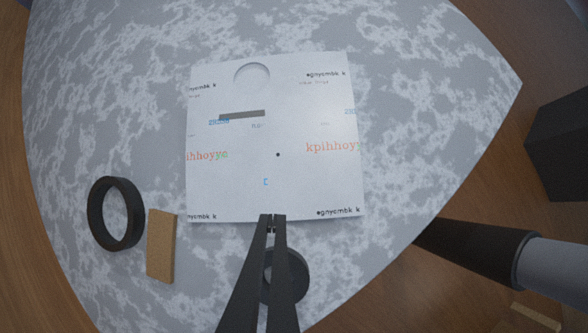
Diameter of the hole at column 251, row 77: 1.6in
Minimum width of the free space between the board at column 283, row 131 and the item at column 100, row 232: 2.7in
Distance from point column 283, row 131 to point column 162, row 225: 6.7in
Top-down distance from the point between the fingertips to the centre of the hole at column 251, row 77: 5.6in
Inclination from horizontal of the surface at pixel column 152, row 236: 0°
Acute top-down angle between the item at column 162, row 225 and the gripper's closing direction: 83°
